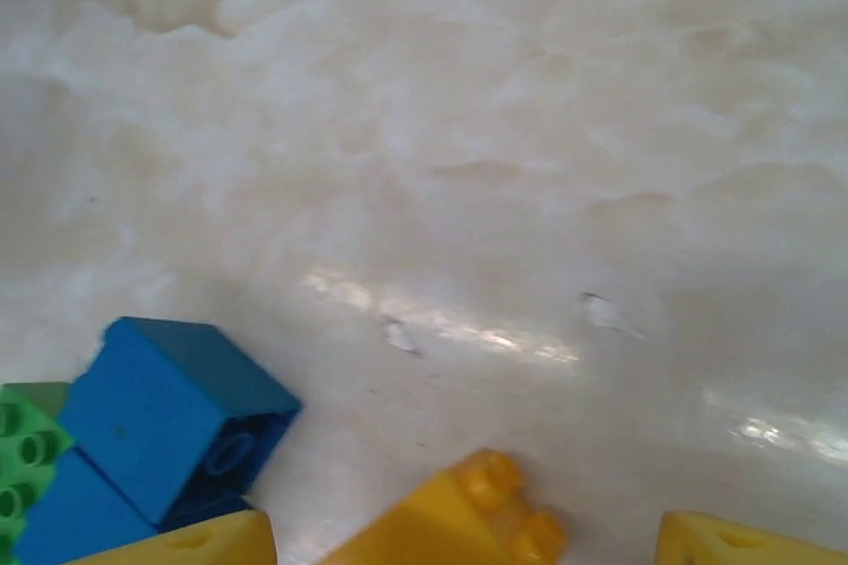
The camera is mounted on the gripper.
Query: If the camera image is displayed rotated a half-turn, which side, left or right, would the blue brick near x=159, y=435 be on relative to the green brick near x=22, y=464?
[1] left
[2] right
Result: 1
Query: Looking through the wrist camera, on which side of the gripper would you find the green brick near x=22, y=464: left or right?
[1] right
[2] left
Result: 2
